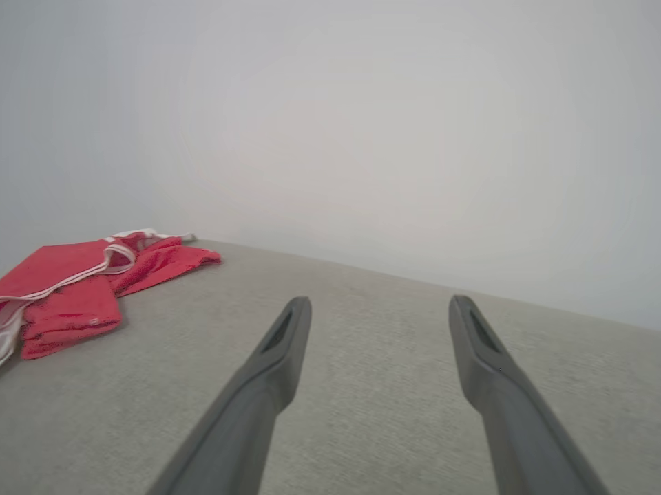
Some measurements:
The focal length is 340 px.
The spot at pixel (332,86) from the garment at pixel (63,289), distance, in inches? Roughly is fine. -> Close to 17 in.
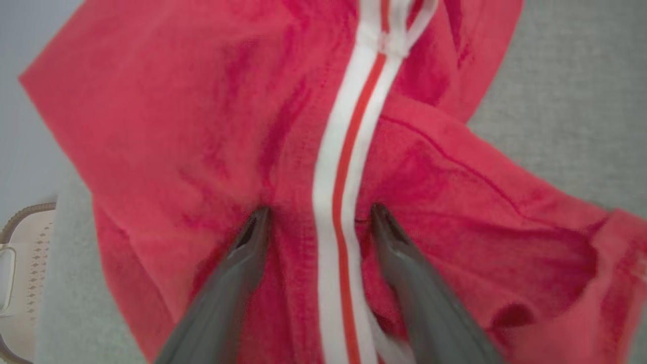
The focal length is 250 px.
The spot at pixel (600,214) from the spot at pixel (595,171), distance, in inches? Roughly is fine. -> Close to 2 in.
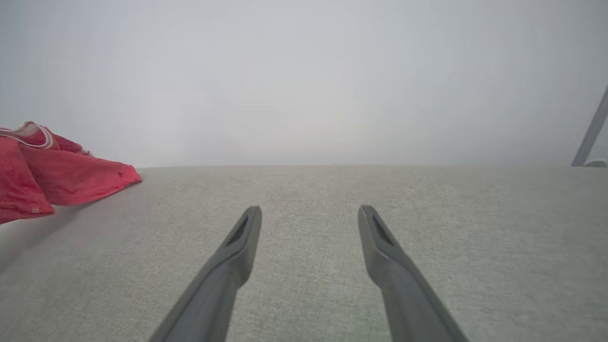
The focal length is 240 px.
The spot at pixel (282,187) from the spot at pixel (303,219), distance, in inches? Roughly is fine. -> Close to 3 in.
